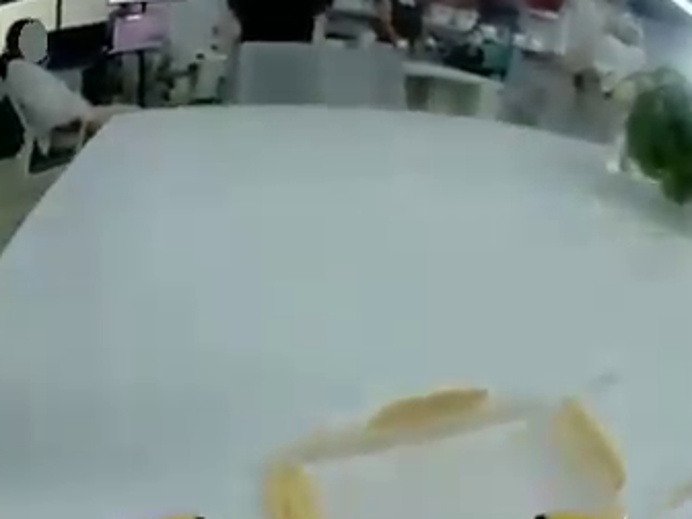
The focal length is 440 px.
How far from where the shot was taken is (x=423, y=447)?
0.700 ft

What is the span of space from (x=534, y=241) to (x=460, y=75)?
10.546 feet

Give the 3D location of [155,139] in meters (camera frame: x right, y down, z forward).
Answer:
(-0.337, -0.221, 0.705)

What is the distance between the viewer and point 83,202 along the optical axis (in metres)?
0.46

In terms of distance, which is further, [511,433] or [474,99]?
[474,99]

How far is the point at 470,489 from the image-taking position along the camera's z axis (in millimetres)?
191

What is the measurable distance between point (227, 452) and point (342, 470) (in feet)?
0.20

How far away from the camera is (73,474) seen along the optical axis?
17.2cm

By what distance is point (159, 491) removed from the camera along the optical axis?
0.573 feet

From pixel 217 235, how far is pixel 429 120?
0.80 metres

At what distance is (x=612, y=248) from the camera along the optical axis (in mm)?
489

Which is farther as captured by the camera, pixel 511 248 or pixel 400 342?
pixel 511 248

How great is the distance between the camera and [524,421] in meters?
0.23

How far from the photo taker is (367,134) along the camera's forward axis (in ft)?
2.66

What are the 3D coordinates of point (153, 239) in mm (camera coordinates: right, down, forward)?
(-182, -22, 386)

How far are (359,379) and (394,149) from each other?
1.808ft

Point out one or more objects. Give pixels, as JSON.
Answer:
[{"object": "clear rectangular plastic food container", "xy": [443, 511]}]

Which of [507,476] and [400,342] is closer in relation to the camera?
[507,476]
